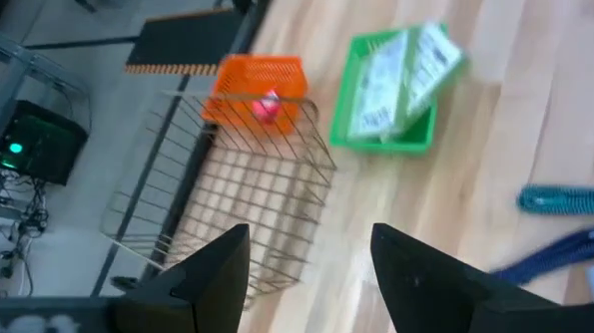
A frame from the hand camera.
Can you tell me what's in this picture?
A dark two-fingered gripper is over a light wooden table with a wire basket, an orange basket, a green bin and some blue and teal items, with a dark device and cables off to the side.

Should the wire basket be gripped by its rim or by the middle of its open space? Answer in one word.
Rim

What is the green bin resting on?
The green bin is on the light wooden tabletop.

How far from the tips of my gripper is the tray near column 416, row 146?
Distance is 10.3 inches.

